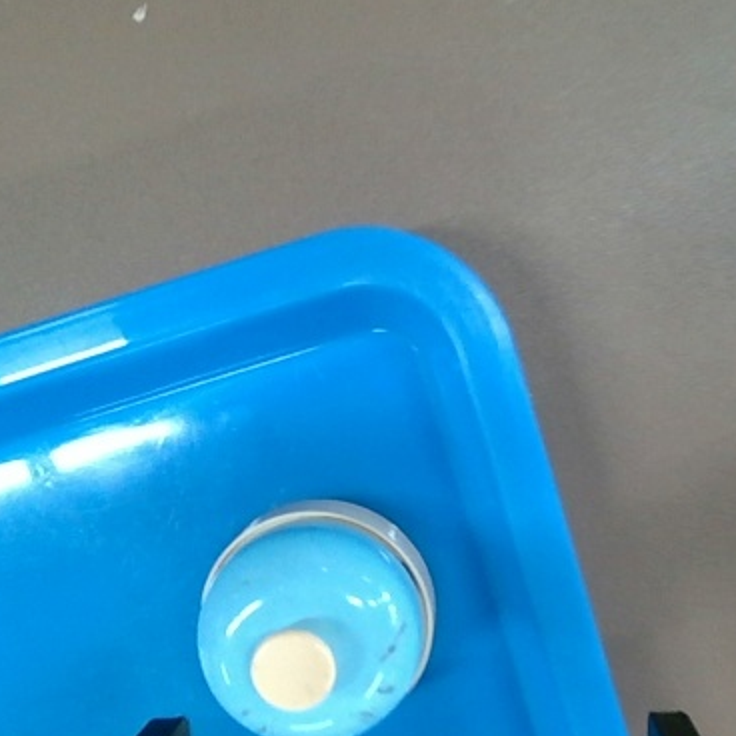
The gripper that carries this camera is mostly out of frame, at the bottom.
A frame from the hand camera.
Relative to my fingertips, how far to the side is the blue tray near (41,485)? No need to be exact. Reply in plain English. Just about 11 cm left.
What's the remaining forward stroke to the blue tray? No need to be exact. Reply in plain English. Roughly 6 cm ahead of the tips.
